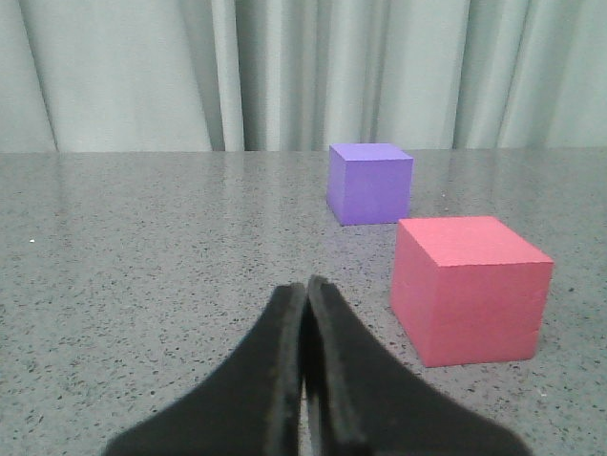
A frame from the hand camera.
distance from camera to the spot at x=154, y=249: 360 mm.
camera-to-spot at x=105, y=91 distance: 594 mm.
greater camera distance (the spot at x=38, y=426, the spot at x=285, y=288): The spot at x=38, y=426.
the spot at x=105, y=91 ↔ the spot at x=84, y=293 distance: 380 mm.
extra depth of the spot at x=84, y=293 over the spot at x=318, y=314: 199 mm.
